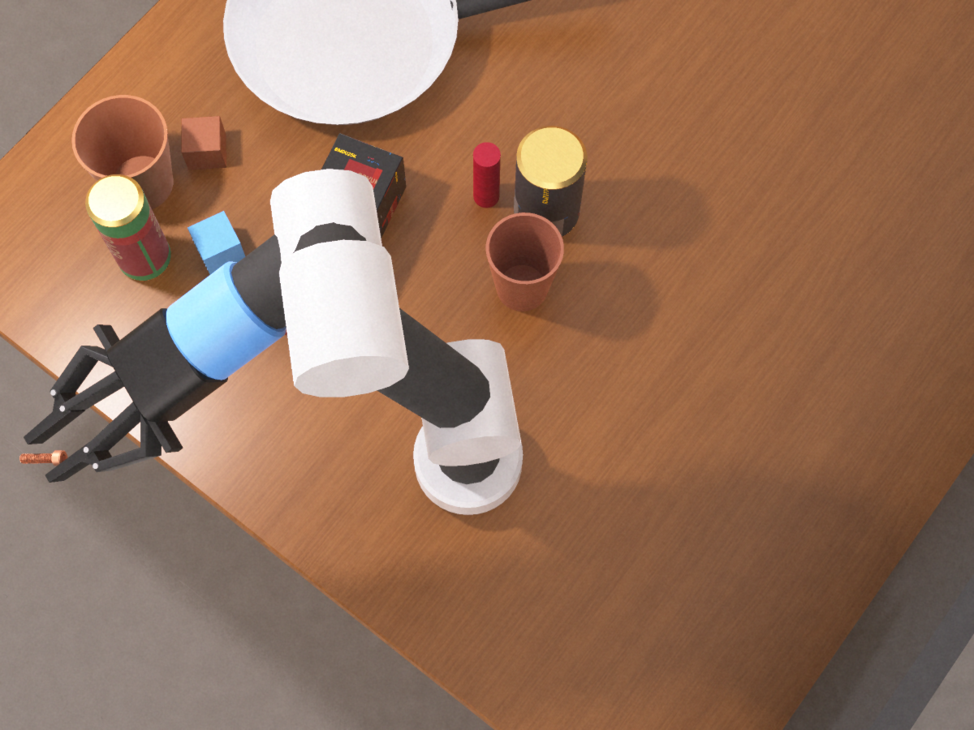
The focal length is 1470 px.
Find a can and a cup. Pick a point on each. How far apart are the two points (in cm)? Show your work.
Can: at (128, 226), depth ≈ 133.7 cm
Cup: at (523, 259), depth ≈ 144.5 cm
Gap across the image ≈ 36.3 cm
Depth gap = 144.5 − 133.7 = 10.8 cm
Distance = √(gap across the image² + depth gap²) = √(36.3² + 10.8²) = 37.9 cm
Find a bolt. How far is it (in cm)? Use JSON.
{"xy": [44, 457], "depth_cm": 116.5}
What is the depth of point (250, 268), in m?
1.09
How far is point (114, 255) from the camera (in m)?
1.40
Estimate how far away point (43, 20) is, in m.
2.28
